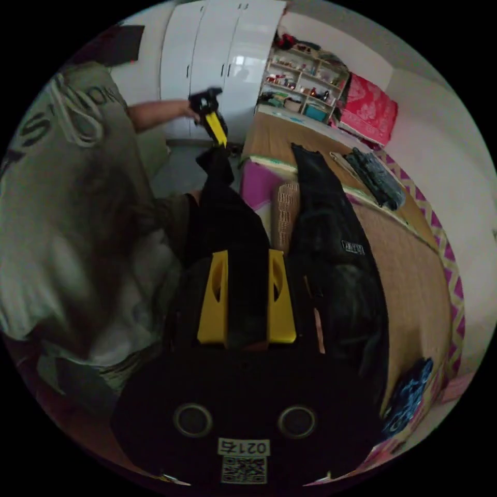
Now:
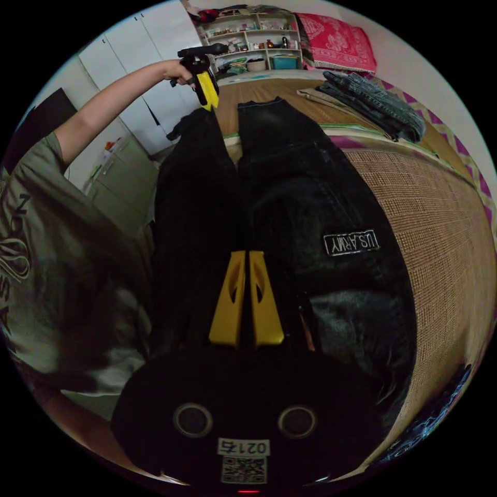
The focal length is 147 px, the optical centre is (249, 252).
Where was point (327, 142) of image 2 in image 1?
[344, 195]
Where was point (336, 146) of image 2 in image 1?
[348, 199]
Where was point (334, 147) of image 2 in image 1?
[347, 199]
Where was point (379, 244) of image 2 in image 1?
[364, 253]
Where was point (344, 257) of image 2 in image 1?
[351, 254]
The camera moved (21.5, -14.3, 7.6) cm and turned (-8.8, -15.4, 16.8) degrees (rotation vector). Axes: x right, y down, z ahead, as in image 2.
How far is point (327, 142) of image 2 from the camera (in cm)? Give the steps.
In image 1: (344, 195)
Lens distortion: too large to triangulate
Depth by eye ≈ 25.7 cm
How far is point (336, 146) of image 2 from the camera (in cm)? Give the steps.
In image 1: (348, 199)
Lens distortion: too large to triangulate
Depth by eye ≈ 25.2 cm
